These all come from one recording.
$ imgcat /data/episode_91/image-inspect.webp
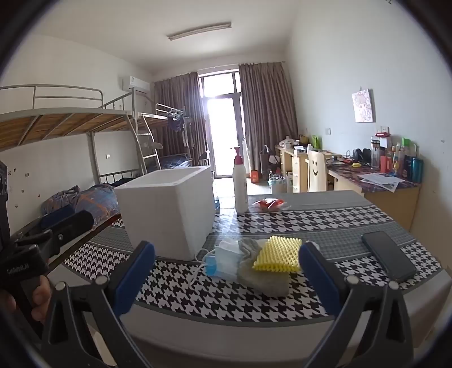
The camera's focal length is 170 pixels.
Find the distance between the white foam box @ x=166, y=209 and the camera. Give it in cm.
30.3 cm.
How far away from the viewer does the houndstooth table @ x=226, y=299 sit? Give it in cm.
22.8 cm.
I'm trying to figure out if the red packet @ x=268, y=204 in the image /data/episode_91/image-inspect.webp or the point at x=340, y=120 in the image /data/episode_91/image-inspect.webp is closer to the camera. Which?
The red packet @ x=268, y=204 in the image /data/episode_91/image-inspect.webp.
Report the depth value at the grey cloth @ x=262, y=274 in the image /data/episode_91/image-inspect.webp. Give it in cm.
22.5 cm.
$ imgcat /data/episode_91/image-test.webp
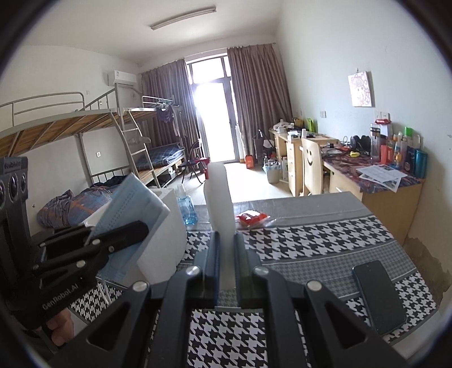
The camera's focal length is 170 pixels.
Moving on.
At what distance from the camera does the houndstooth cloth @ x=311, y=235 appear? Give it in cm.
38.5 cm.
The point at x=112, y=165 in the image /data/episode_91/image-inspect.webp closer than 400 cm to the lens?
Yes.
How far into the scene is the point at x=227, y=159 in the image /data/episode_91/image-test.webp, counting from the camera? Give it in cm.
411.2 cm.
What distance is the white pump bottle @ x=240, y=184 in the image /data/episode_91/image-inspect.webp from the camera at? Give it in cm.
50.5 cm.
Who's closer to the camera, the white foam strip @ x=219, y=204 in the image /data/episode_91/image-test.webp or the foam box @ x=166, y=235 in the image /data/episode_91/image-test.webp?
The white foam strip.
